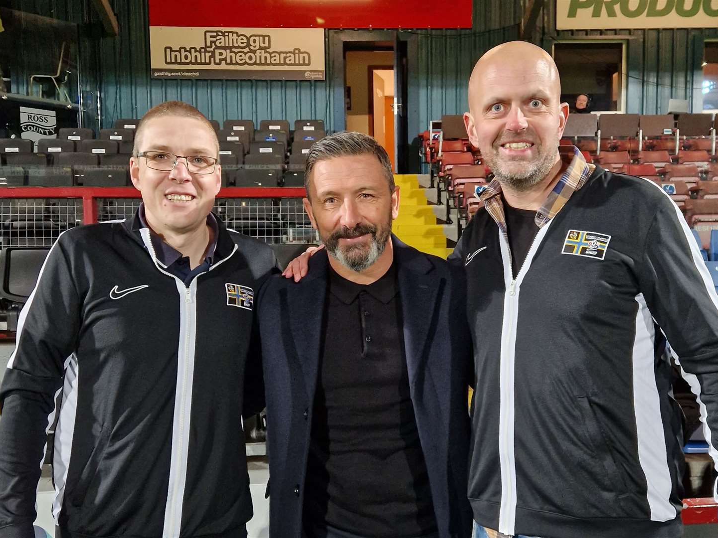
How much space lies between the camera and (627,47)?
10.4 metres

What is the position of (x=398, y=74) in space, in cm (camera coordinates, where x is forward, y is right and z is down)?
(1055, 70, -348)

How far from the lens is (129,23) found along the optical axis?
10533mm

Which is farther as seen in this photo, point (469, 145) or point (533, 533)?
point (469, 145)

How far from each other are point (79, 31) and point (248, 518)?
11169mm

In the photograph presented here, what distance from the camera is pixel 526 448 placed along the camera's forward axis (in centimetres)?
128

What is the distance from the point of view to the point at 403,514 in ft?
4.64

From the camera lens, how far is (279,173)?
5.35 metres

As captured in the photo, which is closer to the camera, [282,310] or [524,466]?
[524,466]

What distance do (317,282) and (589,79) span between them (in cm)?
1064

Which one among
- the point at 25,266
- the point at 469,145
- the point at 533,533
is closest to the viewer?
the point at 533,533

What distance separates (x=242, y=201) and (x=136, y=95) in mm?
8345

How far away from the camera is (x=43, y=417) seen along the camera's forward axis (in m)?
1.40

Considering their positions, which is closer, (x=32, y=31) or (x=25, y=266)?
(x=25, y=266)

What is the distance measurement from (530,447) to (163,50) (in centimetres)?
1076

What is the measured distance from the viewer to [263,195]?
11.2 feet

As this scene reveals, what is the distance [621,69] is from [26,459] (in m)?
11.4

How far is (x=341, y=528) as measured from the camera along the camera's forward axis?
142 cm

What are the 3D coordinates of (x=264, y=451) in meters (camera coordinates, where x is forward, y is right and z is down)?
(2.76, -0.44, 0.84)

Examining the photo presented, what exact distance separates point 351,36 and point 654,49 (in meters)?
5.40

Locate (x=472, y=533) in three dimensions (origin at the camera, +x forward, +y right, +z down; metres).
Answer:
(1.58, 0.31, 0.71)

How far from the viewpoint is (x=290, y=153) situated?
8.96m

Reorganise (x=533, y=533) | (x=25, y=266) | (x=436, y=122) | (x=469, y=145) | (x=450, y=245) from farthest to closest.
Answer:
(x=436, y=122), (x=469, y=145), (x=450, y=245), (x=25, y=266), (x=533, y=533)
